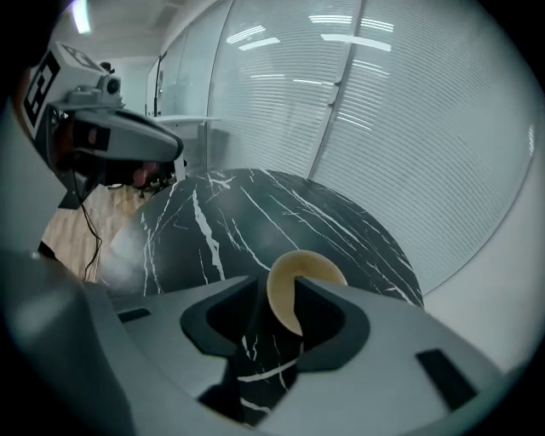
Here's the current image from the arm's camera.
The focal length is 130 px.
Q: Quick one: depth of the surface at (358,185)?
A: 0.551 m
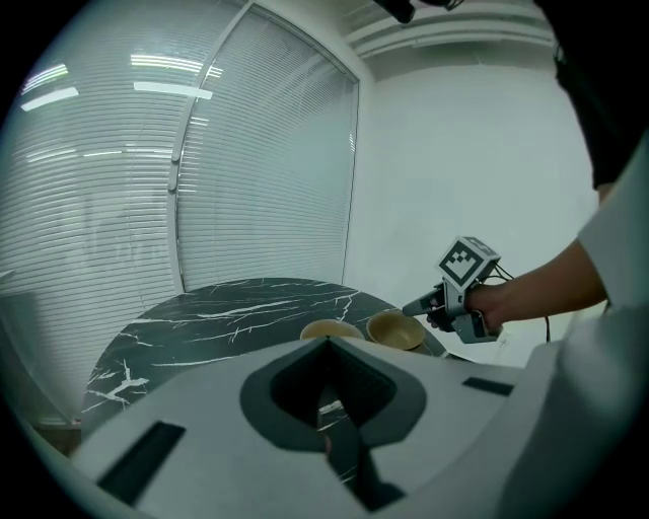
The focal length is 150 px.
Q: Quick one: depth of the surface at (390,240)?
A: 1.014 m
